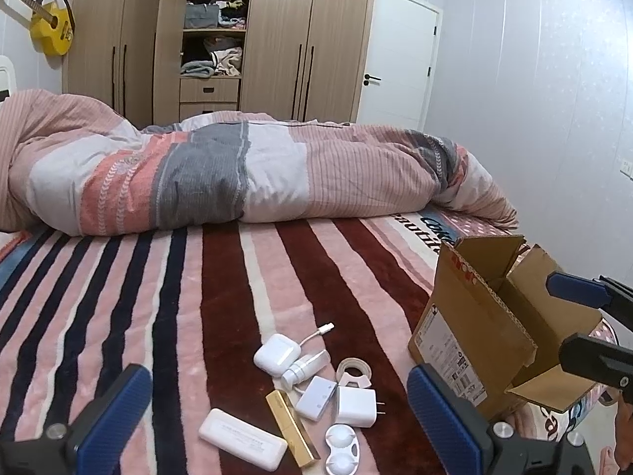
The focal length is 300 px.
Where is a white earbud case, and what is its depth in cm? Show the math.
Position in the image: (275, 352)
Edges: (264, 343), (290, 366)
Apparent size = sqrt((290 - 264)^2 + (366 - 343)^2) = 35 px
True size: about 4.2 cm
Depth = focal length * true size / apparent size = 300 * 4.2 / 35 = 36.0 cm
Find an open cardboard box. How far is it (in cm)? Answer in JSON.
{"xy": [494, 332], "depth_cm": 21.5}
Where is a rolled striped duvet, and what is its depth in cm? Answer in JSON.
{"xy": [232, 174], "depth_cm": 56.8}
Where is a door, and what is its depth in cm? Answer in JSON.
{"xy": [399, 52], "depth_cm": 209.1}
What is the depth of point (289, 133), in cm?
92.3
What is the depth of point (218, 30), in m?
1.483
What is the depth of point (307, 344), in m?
0.381
